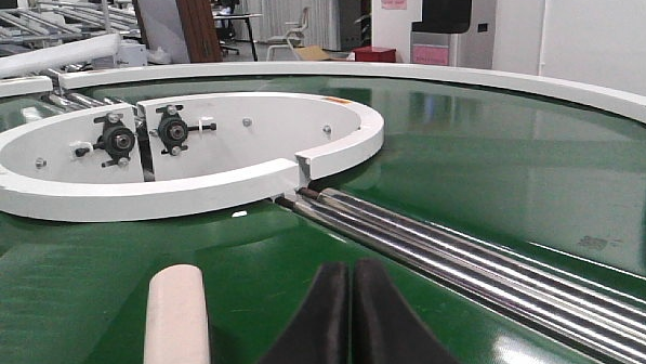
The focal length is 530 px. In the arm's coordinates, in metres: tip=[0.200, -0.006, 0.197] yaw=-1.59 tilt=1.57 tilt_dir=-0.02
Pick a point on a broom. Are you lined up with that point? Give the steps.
Broom: at (175, 346)
Spot straight below the gripper: below the picture
Gap right in the picture ≈ -0.102 m
Gap up in the picture ≈ 0.160 m
Picture right, in the arm's axes = (cos(yaw), sin(yaw)) = (cos(-1.59), sin(-1.59)) = (-0.019, -1.000)
Picture up, in the arm's axes = (-sin(yaw), cos(yaw)) = (1.000, -0.019)
Move = gap right * picture right + gap up * picture up = -0.102 * (-0.019, -1.000) + 0.160 * (1.000, -0.019) = (0.162, 0.099) m
Goal = tip + move = (0.200, -0.006) + (0.162, 0.099) = (0.362, 0.093) m
Distance to move = sqrt(0.162^2 + 0.099^2) = 0.190 m
Lined up (within 0.02 m)? 0.190 >= 0.02, so no
